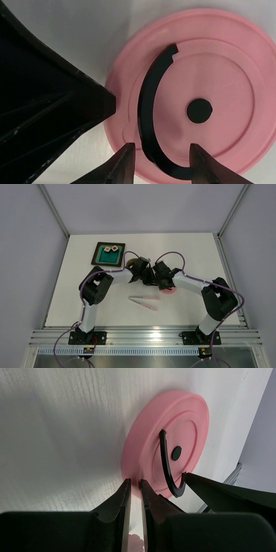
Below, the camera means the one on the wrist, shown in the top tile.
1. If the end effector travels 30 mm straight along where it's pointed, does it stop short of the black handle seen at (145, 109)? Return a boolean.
false
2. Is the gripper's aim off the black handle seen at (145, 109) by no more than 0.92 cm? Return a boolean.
false
